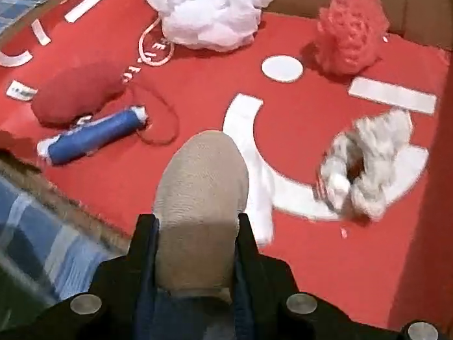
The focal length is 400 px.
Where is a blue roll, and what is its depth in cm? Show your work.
Location: (97, 136)
Endpoints: (41, 158), (144, 110)
Apparent size = √((144 - 41)² + (158 - 110)²) = 114 px
Actual size ≈ 7.8 cm
Distance from the camera = focal length × actual size / apparent size = 400 × 7.8 / 114 = 27.4 cm
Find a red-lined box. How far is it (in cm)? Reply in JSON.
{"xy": [376, 248], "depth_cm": 18.3}
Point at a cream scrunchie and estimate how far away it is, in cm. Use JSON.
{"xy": [365, 161], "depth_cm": 18.9}
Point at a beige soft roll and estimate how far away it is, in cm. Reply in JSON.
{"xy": [202, 209], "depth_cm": 10.9}
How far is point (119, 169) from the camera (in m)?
0.258
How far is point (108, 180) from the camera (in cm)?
25.2
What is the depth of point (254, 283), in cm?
8.7
